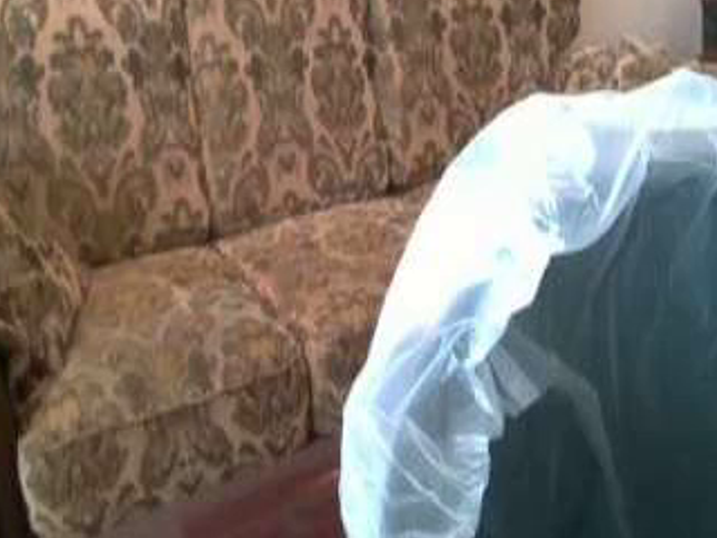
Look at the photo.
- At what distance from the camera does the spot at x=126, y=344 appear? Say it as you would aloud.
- One hundred thirty-nine centimetres
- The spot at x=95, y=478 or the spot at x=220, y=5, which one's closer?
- The spot at x=95, y=478
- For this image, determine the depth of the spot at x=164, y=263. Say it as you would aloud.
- One hundred seventy-six centimetres
